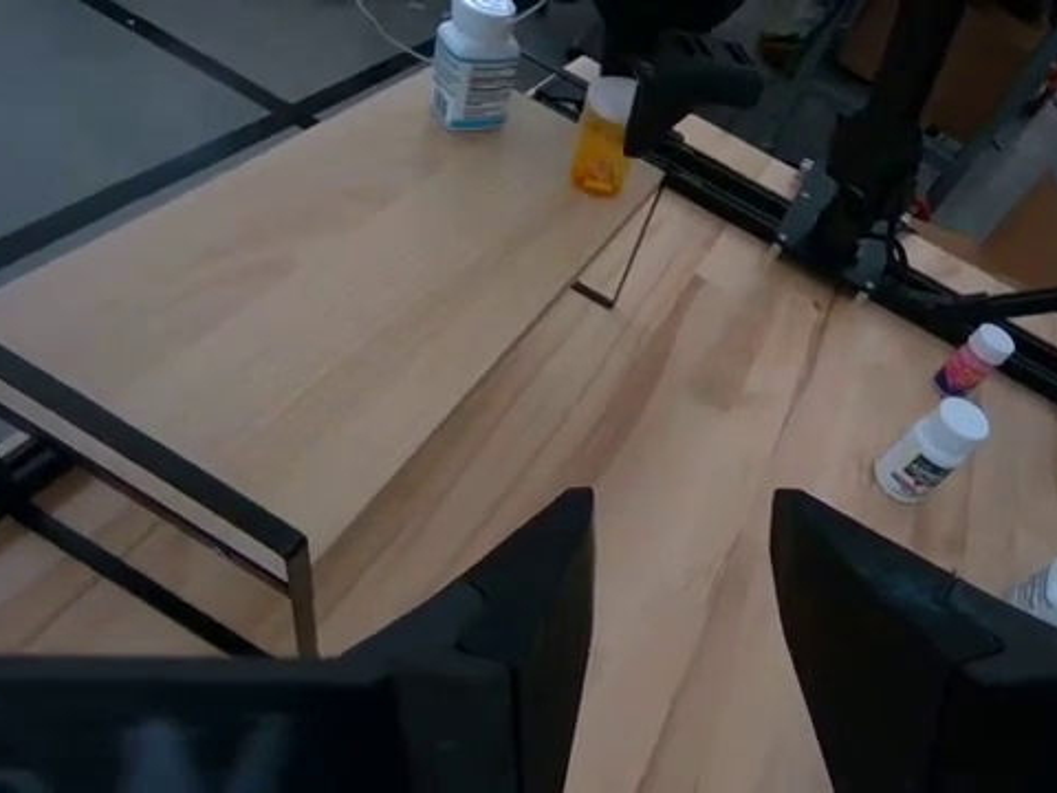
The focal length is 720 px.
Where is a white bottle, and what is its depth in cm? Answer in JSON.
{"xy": [474, 56], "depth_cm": 46.1}
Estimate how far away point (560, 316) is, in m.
0.632
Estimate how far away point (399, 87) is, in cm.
50.9
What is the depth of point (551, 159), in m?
0.513
